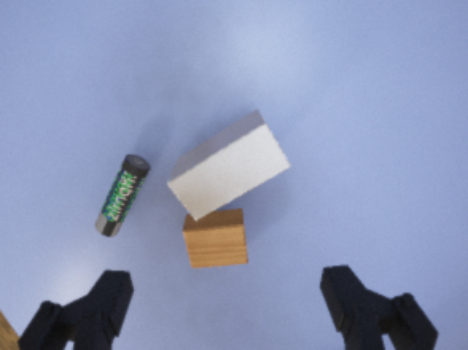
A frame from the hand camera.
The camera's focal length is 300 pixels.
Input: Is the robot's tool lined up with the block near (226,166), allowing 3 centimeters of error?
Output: yes
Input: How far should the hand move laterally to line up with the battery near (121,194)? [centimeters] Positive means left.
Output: 7.6
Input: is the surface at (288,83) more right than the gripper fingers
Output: yes
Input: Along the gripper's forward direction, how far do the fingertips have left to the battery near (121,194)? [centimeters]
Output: 11.6
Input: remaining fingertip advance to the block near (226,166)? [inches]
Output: 3.4
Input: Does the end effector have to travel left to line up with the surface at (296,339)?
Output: no
